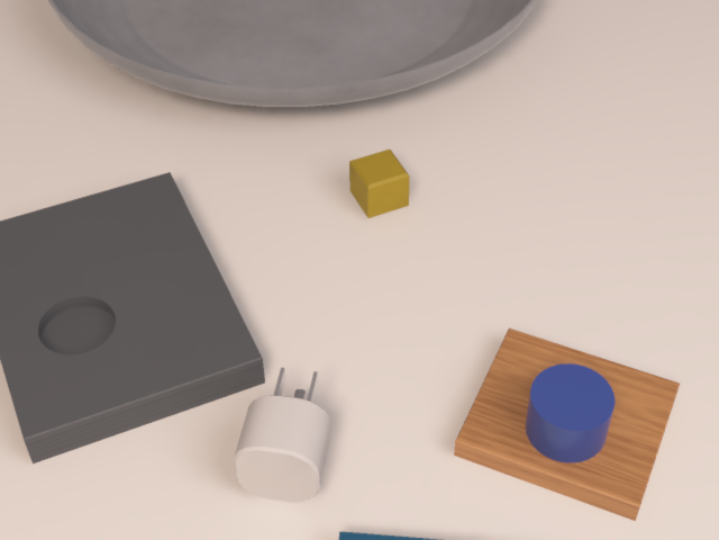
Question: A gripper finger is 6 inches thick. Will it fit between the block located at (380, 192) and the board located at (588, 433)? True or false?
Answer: false

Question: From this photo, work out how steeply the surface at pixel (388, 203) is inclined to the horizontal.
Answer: 90 deg

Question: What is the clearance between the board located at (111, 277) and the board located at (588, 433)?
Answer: 3 inches

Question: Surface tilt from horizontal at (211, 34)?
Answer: 0 deg

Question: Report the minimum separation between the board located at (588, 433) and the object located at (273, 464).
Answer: 2 inches

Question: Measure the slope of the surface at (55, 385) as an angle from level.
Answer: 0 deg

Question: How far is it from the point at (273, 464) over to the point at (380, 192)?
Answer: 6 inches

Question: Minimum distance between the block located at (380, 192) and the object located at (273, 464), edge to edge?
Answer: 4 inches

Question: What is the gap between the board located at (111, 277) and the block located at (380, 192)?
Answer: 3 inches

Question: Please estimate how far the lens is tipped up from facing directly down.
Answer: 44 deg

